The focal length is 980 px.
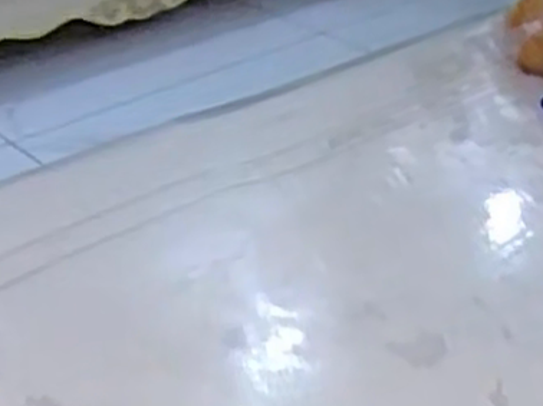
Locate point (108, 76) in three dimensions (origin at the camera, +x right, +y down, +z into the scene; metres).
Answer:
(-0.353, -0.274, 2.101)

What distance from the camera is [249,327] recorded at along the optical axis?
1.628ft

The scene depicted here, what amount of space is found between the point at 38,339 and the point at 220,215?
0.160 meters

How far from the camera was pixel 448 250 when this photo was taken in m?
0.561

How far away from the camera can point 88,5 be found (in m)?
2.032

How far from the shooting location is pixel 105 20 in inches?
82.45

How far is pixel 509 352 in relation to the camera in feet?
1.618

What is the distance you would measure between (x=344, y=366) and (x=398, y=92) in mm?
342

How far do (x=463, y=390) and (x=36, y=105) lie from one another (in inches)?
64.42

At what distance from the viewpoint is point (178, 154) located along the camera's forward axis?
25.86 inches

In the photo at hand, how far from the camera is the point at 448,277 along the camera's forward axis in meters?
0.539

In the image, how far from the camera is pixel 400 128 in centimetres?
70.3

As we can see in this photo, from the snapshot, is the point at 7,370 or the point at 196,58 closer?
the point at 7,370

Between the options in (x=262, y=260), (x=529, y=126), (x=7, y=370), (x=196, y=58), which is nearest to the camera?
(x=7, y=370)

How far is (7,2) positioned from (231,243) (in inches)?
59.34

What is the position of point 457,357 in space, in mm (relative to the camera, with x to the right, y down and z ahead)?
(91, 77, 492)

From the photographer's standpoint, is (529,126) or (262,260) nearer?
(262,260)

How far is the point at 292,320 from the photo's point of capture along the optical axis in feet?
1.637

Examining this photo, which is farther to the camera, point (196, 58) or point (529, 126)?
point (196, 58)

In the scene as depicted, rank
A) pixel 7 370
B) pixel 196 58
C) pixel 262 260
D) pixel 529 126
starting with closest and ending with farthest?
1. pixel 7 370
2. pixel 262 260
3. pixel 529 126
4. pixel 196 58

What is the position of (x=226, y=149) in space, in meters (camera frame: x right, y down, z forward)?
(-0.031, -0.036, 0.666)

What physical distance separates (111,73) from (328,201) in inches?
61.39

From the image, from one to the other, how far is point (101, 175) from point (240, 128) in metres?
0.116
